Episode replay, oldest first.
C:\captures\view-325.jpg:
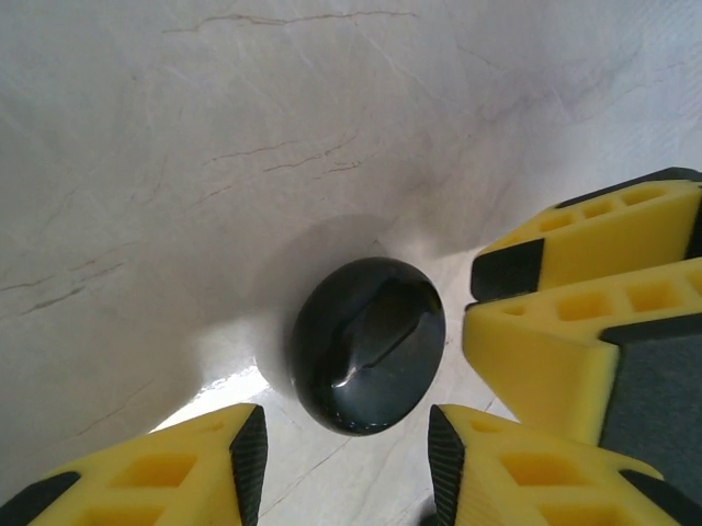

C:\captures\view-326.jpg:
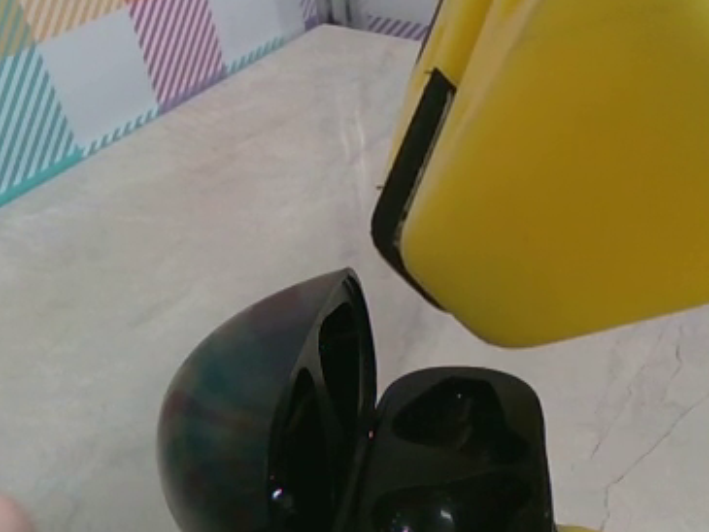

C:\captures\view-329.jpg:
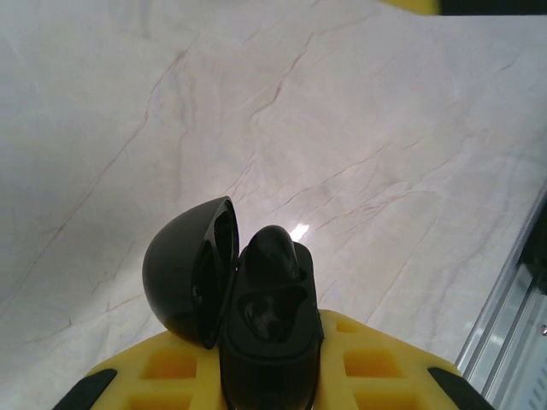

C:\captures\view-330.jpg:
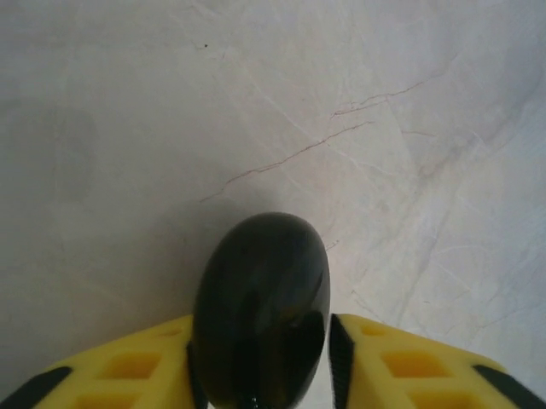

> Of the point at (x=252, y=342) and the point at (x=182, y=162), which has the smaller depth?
the point at (x=252, y=342)
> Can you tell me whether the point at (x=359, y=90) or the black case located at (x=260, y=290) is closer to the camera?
the black case located at (x=260, y=290)
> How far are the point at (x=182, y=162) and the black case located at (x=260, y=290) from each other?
1.5 in
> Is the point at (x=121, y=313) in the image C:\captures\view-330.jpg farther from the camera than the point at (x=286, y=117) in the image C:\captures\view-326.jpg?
no
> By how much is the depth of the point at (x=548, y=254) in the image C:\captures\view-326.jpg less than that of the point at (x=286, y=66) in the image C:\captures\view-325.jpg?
1.5 in
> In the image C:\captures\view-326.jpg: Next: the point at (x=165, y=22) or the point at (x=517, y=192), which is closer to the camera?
the point at (x=517, y=192)
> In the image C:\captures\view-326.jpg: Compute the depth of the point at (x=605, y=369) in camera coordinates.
14.7 in
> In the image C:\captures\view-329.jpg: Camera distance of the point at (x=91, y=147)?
5.6 in
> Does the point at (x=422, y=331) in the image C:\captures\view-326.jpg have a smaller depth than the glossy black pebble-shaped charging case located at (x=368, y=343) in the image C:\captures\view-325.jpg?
no
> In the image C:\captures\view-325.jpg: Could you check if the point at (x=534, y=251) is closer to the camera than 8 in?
yes
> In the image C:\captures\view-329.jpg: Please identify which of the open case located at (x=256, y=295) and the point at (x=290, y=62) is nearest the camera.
the open case located at (x=256, y=295)
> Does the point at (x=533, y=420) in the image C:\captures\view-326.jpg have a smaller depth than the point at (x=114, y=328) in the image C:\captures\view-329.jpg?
yes
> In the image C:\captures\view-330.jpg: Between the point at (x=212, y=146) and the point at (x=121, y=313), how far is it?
1.9 in
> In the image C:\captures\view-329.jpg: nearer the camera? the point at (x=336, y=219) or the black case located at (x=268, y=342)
the black case located at (x=268, y=342)
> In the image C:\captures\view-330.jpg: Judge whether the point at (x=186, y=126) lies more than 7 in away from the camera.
no
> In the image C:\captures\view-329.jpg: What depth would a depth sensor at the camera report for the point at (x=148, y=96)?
6.0 in
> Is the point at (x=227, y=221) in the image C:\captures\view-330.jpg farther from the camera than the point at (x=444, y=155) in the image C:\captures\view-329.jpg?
no
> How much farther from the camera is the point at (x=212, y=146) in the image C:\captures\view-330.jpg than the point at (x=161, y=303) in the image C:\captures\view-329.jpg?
1.0 in
